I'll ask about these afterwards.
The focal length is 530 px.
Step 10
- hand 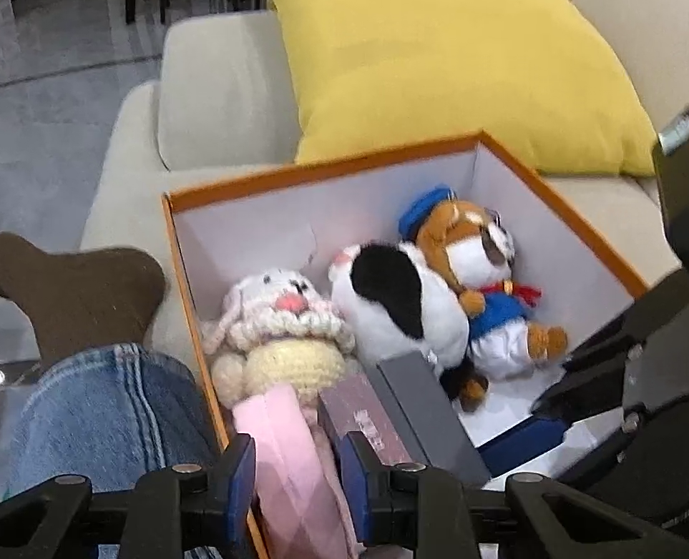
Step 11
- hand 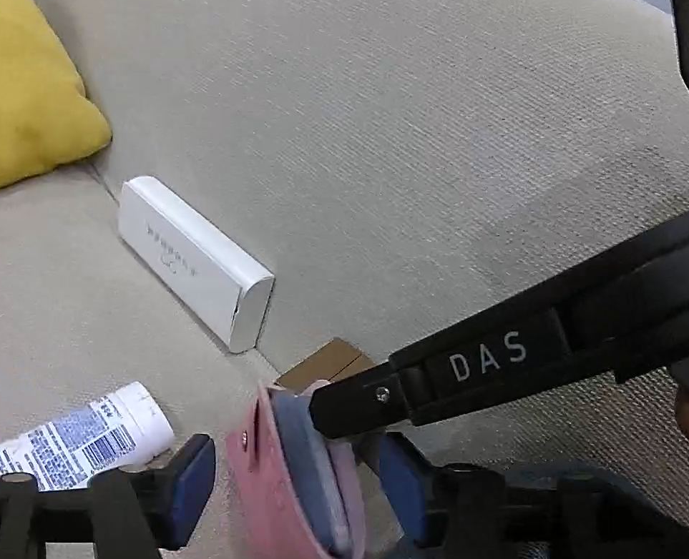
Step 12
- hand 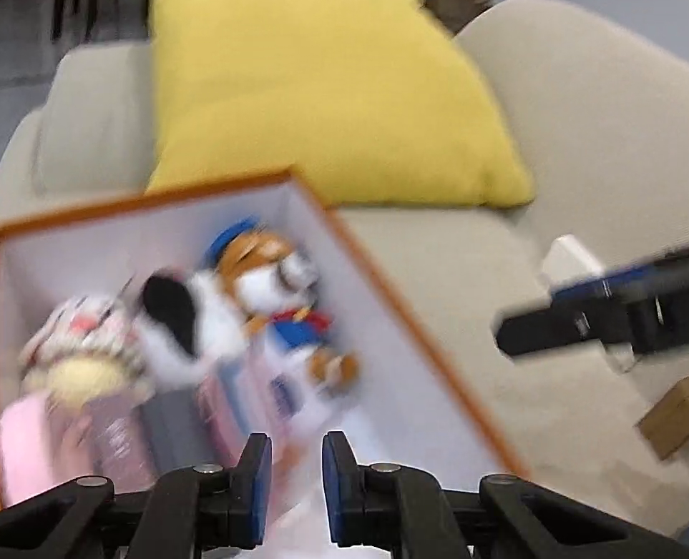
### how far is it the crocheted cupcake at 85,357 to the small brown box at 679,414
44.2 cm.

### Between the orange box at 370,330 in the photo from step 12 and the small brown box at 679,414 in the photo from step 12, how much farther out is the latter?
6.1 cm.

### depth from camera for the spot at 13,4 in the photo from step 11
39.8 cm.

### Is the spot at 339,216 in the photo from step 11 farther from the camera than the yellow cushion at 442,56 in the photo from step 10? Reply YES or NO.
NO.

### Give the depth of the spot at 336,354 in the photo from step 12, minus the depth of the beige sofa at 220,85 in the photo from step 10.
-22.7 cm.

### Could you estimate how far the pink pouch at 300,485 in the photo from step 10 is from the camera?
15.1 cm.

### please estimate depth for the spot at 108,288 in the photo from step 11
35.0 cm.

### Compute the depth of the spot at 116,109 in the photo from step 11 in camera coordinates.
42.7 cm.

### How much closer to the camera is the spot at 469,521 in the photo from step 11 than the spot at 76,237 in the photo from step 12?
22.3 cm.

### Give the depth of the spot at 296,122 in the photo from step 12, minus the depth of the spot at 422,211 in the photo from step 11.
25.3 cm.

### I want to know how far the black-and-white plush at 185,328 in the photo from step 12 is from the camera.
28.0 cm.

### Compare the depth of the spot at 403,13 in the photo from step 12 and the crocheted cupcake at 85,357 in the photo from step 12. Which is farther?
The spot at 403,13 in the photo from step 12.

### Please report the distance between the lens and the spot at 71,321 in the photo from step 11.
32.0 cm.

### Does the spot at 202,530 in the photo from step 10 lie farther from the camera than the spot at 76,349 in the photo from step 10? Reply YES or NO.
NO.

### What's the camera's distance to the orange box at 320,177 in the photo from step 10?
30.6 cm.

